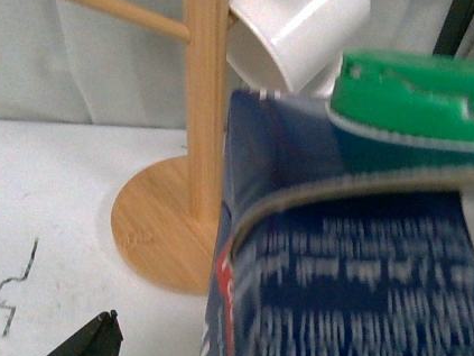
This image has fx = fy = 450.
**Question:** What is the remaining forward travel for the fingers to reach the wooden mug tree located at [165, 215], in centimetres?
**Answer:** 18.8 cm

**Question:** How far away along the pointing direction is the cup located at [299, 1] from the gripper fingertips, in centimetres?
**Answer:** 15.8 cm

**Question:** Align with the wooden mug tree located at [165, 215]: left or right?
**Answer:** left

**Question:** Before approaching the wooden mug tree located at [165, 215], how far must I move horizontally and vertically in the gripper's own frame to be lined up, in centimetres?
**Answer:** left: 6.8 cm and down: 7.8 cm

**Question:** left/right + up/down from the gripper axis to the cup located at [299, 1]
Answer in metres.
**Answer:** right: 0.013 m and up: 0.054 m

